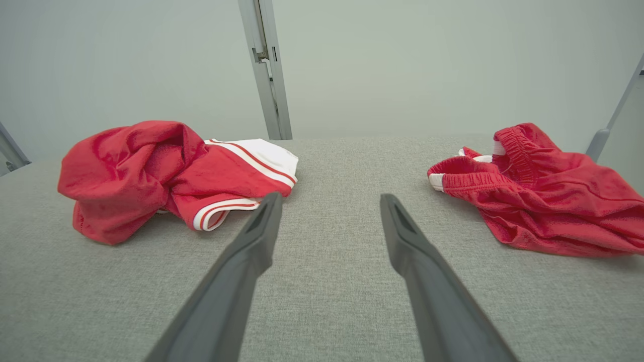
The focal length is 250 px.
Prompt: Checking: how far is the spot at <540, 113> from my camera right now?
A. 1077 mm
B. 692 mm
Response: B. 692 mm

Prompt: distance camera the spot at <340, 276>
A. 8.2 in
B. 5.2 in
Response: A. 8.2 in

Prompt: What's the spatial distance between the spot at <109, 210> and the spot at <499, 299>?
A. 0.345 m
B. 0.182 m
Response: A. 0.345 m

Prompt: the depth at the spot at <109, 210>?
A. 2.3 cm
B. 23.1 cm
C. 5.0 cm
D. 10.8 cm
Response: B. 23.1 cm

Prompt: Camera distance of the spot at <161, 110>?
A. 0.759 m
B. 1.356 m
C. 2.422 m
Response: A. 0.759 m

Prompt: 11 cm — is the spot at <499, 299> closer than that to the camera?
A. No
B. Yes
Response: A. No

